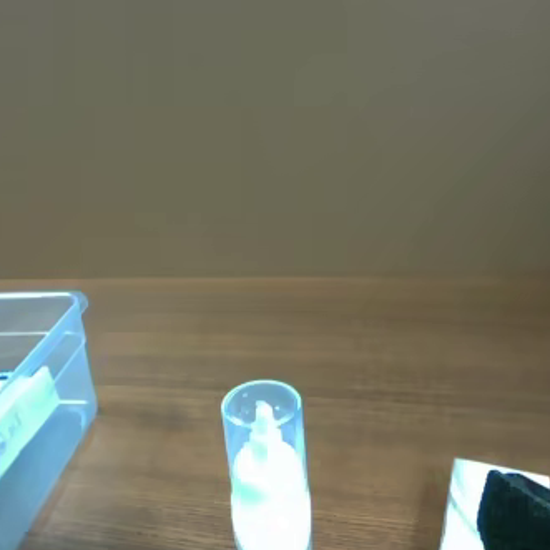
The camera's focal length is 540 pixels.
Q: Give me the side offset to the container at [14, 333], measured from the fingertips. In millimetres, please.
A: 175 millimetres left.
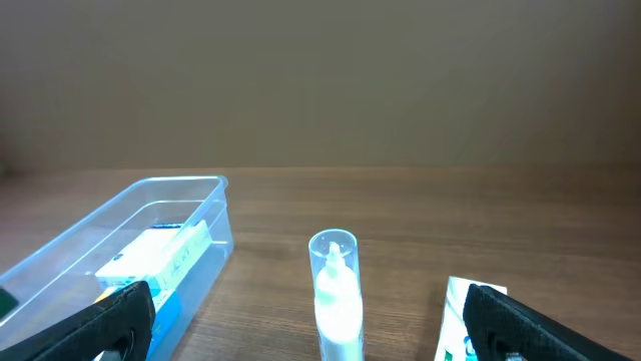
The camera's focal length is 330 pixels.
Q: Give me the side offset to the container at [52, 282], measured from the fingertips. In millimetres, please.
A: 253 millimetres left.
